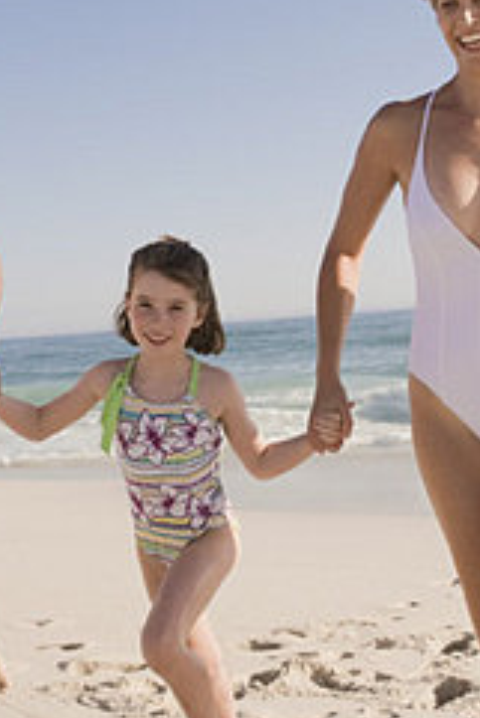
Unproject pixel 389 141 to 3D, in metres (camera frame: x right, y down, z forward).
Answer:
(0.40, -0.59, 3.48)

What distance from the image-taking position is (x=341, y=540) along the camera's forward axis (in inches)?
382

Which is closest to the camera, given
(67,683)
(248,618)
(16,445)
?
(67,683)

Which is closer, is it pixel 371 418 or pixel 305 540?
pixel 305 540

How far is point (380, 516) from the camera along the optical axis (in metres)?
10.8

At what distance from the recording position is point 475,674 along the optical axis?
5422 mm

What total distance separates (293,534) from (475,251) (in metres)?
6.92

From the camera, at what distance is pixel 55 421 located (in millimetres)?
3837

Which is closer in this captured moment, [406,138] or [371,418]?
[406,138]

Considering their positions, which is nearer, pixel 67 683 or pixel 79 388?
pixel 79 388

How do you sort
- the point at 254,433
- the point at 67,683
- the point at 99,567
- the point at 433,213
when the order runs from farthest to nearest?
the point at 99,567 > the point at 67,683 > the point at 254,433 > the point at 433,213

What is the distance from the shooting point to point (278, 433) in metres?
19.7

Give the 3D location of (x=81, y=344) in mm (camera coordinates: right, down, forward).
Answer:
(-6051, -585, 49300)

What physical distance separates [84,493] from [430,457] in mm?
9941

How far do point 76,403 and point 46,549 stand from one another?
5918 millimetres

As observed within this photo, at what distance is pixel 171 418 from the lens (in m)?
3.87

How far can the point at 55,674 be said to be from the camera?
5.75 metres

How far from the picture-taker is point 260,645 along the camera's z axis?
633 centimetres

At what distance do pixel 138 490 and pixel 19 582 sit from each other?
15.1 ft

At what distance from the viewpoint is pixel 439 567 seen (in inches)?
339

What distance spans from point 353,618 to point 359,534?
9.75 feet

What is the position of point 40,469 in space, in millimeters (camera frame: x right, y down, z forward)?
(-2385, 1311, 15422)

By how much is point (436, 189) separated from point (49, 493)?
10122 mm
